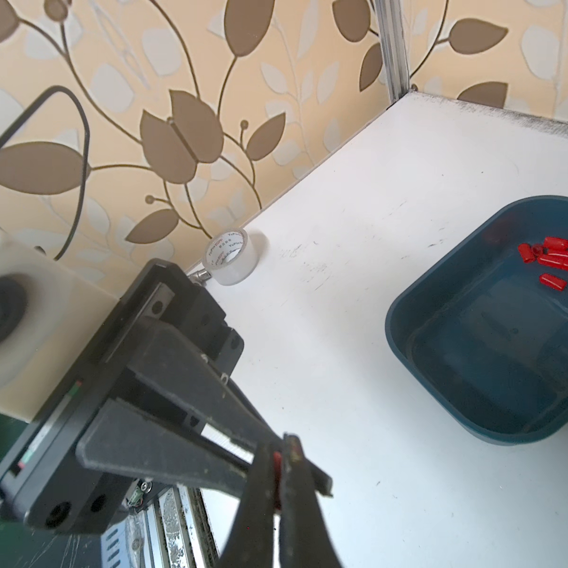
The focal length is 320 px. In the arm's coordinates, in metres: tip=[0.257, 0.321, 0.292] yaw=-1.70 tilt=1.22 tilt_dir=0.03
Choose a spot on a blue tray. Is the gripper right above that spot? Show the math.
Blue tray: at (500, 344)
Spot straight below the gripper: (402, 541)
Error right in the image ≈ 0.142 m
Error up in the image ≈ 0.155 m
Image right, in the arm's axes = (cos(yaw), sin(yaw)) = (cos(-1.70), sin(-1.70)) = (-0.129, -0.992)
Image up, in the arm's axes = (-sin(yaw), cos(yaw)) = (0.992, -0.129)
Move = error right × image right + error up × image up = 0.142 × (-0.129, -0.992) + 0.155 × (0.992, -0.129) = (0.135, -0.161) m
Target = tip + move = (0.257, 0.321) + (0.135, -0.161) = (0.392, 0.160) m
Length of the move = √(0.135² + (-0.161)²) = 0.210 m
Lined up (within 0.02 m)? 0.210 ≥ 0.02, so no
